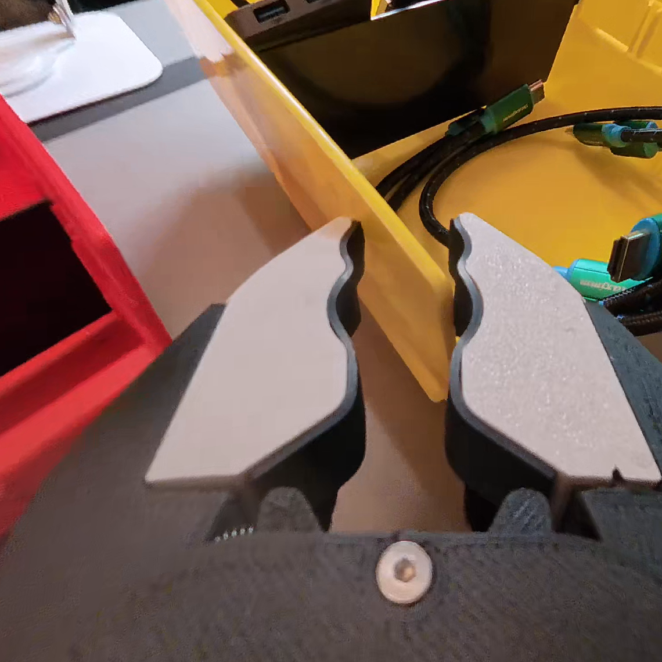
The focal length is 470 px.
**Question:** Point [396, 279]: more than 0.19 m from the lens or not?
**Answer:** no

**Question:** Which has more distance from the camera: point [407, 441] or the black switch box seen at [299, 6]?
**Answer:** point [407, 441]

